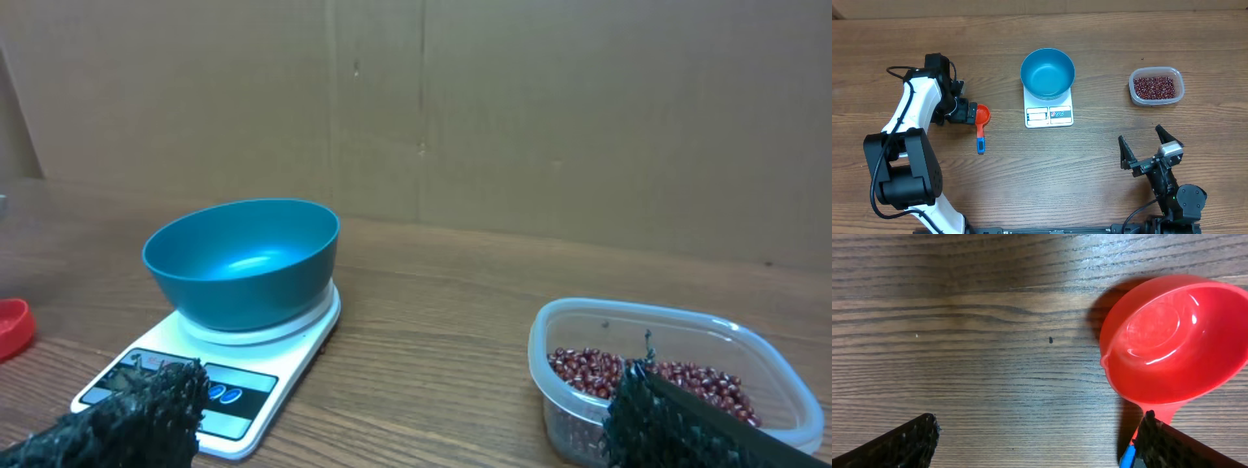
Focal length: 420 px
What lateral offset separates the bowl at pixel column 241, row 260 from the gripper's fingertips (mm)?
left by 184
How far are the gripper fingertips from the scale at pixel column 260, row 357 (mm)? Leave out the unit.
289
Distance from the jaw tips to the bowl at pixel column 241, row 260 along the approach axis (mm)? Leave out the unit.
321
